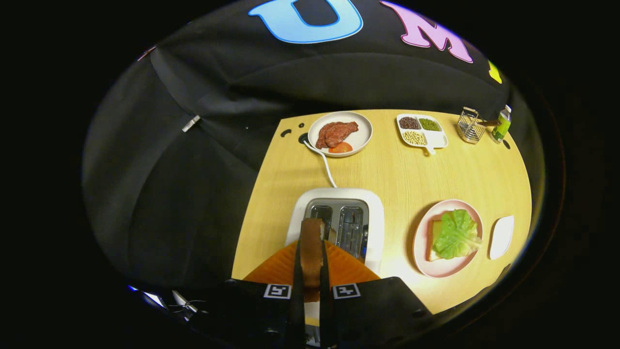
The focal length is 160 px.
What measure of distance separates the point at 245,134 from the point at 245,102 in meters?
0.22

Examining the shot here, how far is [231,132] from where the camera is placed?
69.3cm

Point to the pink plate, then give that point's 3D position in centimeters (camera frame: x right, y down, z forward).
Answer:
[421,252], at (22.3, 17.1, 24.3)

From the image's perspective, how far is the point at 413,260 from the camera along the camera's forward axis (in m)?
0.25

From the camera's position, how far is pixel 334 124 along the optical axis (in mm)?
492

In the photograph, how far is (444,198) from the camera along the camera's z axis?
291 mm

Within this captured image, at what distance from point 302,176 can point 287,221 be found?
0.495 feet

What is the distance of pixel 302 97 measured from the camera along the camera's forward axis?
54.2 cm

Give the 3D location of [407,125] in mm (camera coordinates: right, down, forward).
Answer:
(298, -203, 419)

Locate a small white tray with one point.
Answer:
[501,236]

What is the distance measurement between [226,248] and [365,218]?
0.73 m

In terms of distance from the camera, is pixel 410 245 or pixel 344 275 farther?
pixel 410 245

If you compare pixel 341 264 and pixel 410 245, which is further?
pixel 410 245

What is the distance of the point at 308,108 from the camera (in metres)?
0.60

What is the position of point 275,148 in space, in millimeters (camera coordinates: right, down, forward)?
(-142, -137, 554)

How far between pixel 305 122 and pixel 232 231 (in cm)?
67.1

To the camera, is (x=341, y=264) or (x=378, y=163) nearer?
(x=341, y=264)

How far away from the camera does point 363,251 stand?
0.519 ft

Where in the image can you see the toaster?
(375, 213)

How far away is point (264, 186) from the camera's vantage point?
1.552 ft

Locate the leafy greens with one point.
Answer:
(456,233)
